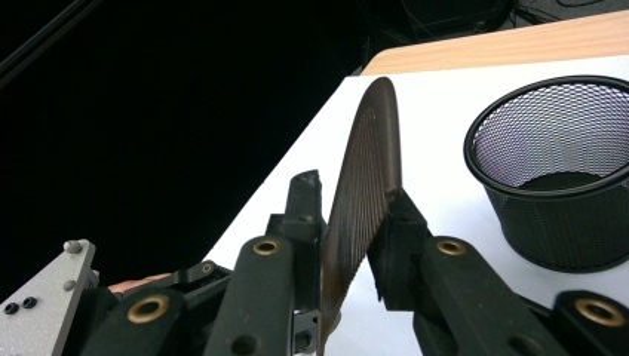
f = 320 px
How far from the camera would you say the spot at column 310, row 79 is? Use metres. Reply in plain English.

The spot at column 310, row 79 sits about 1.45 m away.

Give me the depth of the spot at column 291, row 64. Use metres. Reply in plain English.

Maybe 1.37 m.

Between the spot at column 291, row 64 and the spot at column 211, row 97, how far is it? Use metres. Reply in plain English.

My estimate is 0.40 m.

I want to know how far the spot at column 284, row 109 is from the camera. Use metres. Reply in plain English.

1.37 m or so.

Looking at this photo, is the spot at column 597, row 71 farther from the camera than the spot at column 211, row 97? Return a boolean.

False

